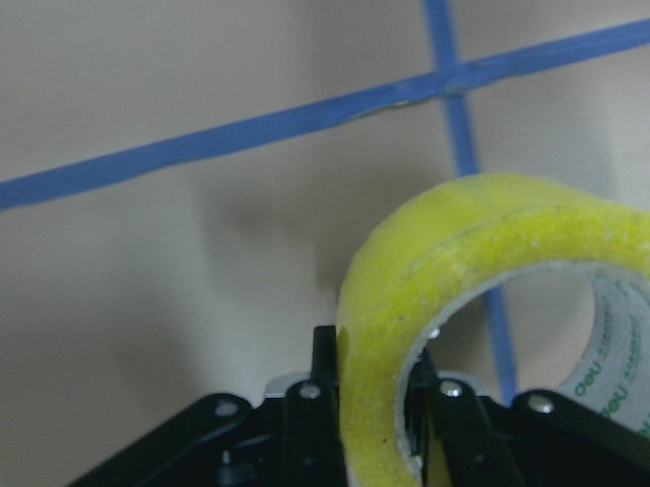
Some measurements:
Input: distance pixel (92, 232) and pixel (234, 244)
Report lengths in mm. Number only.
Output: 48
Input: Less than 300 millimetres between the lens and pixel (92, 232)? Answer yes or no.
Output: Yes.
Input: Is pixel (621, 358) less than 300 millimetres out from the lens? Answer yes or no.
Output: Yes.
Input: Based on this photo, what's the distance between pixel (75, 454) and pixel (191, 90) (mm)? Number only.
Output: 142
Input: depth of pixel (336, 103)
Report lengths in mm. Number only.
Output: 170
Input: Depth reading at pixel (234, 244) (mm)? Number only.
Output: 173
